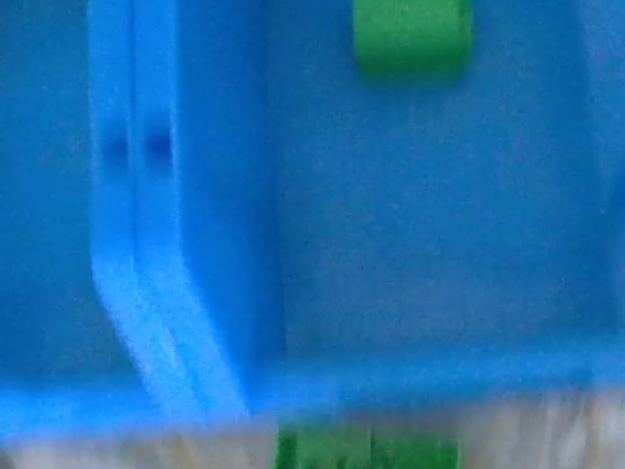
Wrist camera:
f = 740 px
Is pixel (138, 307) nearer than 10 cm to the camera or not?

No.

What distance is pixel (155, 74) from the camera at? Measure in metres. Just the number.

0.189

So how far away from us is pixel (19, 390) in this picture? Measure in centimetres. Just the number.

23.5

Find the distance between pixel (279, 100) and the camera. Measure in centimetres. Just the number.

30.0

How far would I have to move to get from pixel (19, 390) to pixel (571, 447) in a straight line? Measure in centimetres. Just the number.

18.8

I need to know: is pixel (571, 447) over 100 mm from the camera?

Yes.

